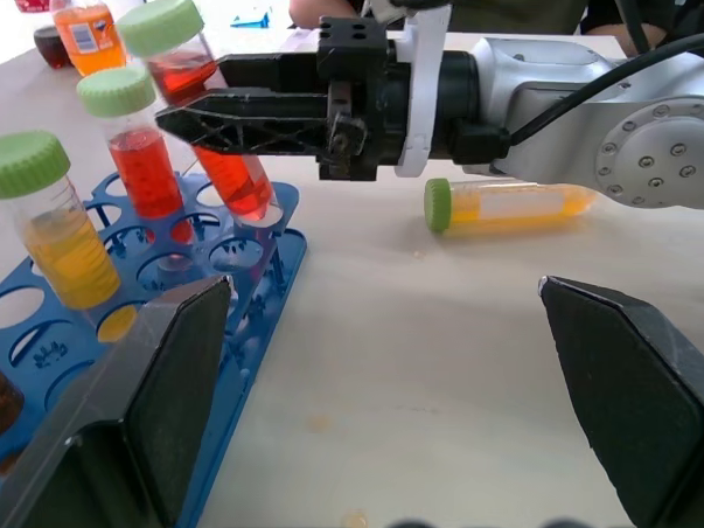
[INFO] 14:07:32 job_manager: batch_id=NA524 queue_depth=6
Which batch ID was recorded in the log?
The batch ID recorded is NA524.
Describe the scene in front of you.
A blue rack on a pale table holds capped tubes of red and yellow liquid, and another tube of yellow liquid lies on the table. A silver and black robot arm reaches in from the right, with its gripper near the red tubes. Your own dark gripper fingers show at the lower left and right, and there are bottles and part of a person in the background.
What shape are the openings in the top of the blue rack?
The openings in the rack are round.
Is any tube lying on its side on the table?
Yes, one is.
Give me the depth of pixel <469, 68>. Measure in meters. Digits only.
0.197
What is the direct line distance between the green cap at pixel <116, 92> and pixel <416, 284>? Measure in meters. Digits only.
0.189
